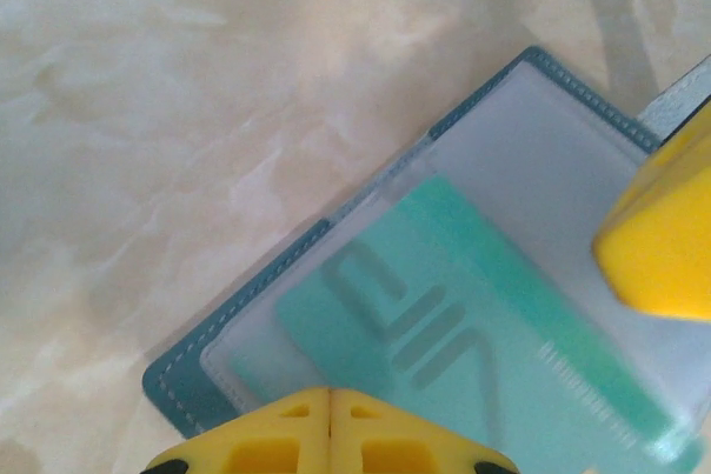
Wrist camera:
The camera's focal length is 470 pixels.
**what side of the card holder at [184, 378] is the gripper on, horizontally speaking, in this image?**
right

**Should a helper move the teal-green credit card at [429, 312] left or right, as seen here, to put it in line with the gripper?**
left

**Does moving the gripper forward 1 cm result in the fingertips stopping short of the teal-green credit card at [429, 312]? (yes/no)**
yes

